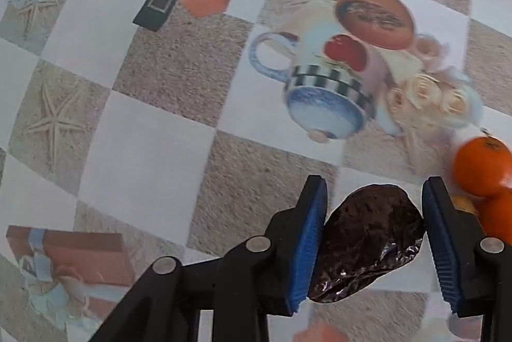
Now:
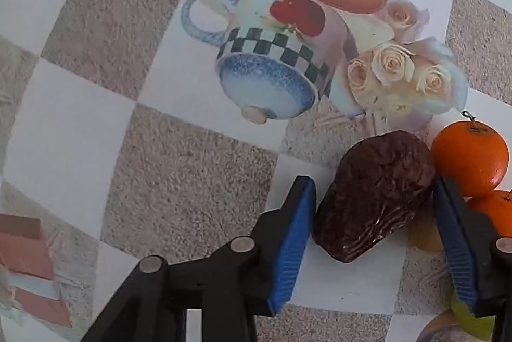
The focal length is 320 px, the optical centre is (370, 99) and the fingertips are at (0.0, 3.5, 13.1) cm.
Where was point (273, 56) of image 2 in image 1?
[329, 88]
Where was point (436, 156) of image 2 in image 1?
[459, 163]
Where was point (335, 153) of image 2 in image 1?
[382, 163]
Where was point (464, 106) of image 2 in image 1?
[480, 121]
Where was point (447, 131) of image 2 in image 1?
[467, 143]
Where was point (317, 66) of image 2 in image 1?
[365, 95]
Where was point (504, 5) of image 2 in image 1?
[510, 33]
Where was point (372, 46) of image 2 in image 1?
[406, 76]
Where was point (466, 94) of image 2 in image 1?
[481, 112]
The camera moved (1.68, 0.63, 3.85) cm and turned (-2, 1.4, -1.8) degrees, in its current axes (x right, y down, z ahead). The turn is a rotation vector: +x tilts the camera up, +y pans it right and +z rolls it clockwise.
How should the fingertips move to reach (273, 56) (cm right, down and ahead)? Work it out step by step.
Same point in image 1: (329, 88)
Lens distortion: too large to triangulate
Estimated depth ~ 13.7 cm
Right of the camera ~ -4.3 cm
Down from the camera ~ -1.9 cm
Offset = (right, down, depth) - fingertips = (-4.3, -1.9, 13.7) - (0.0, 3.5, 13.1) = (-4.3, -5.4, 0.6) cm
Between the fingers? no
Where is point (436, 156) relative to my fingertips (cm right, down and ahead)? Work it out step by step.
Same point in image 1: (459, 163)
Lens distortion: too large to triangulate
Estimated depth ~ 13.7 cm
Right of the camera = (x - centre x) * depth / focal length = (436 - 370) * 13.7 / 320 = 2.8 cm
Down from the camera = (y - centre y) * depth / focal length = (156 - 99) * 13.7 / 320 = 2.4 cm
Offset = (right, down, depth) - fingertips = (2.8, 2.4, 13.7) - (0.0, 3.5, 13.1) = (2.8, -1.1, 0.6) cm
Between the fingers? maybe
